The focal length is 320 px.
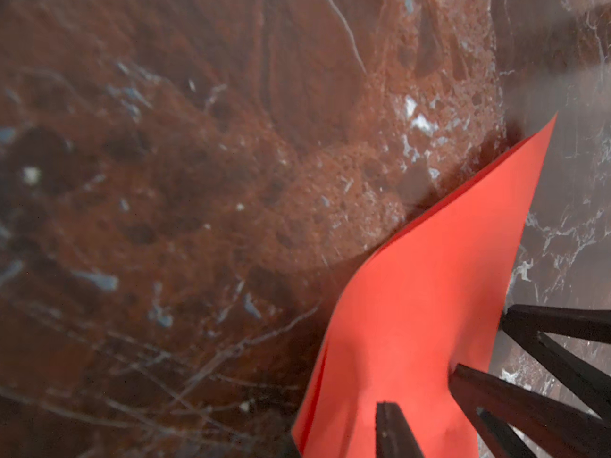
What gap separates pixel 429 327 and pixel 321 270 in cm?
5.7

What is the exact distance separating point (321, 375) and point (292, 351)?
13 millimetres

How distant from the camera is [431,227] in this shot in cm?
11.6

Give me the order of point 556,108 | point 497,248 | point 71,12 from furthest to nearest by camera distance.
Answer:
point 556,108 > point 497,248 > point 71,12

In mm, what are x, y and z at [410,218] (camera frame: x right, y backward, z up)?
(39, -113, 4)

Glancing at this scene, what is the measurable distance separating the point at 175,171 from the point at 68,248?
0.024 m

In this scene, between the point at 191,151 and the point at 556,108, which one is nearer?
the point at 191,151

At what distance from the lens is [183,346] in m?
0.078

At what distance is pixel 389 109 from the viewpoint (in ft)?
0.340

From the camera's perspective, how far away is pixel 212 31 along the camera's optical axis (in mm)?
76

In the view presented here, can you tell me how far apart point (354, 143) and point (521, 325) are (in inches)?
5.09

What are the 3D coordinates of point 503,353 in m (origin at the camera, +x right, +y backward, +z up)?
(0.110, -0.160, -0.065)

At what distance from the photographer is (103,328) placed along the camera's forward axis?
70 millimetres

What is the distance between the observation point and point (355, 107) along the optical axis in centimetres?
9.7

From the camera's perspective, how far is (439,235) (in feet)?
0.387

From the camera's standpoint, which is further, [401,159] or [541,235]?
[541,235]

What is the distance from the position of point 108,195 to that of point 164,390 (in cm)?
4.2

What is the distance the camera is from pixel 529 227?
0.536 feet

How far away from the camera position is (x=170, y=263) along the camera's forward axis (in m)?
0.075

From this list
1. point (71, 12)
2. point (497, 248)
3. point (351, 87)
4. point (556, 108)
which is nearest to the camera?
point (71, 12)

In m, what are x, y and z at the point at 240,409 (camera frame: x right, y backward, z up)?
(-0.017, -0.086, -0.045)

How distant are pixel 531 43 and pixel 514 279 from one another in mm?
114

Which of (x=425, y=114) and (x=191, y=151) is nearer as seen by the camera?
(x=191, y=151)
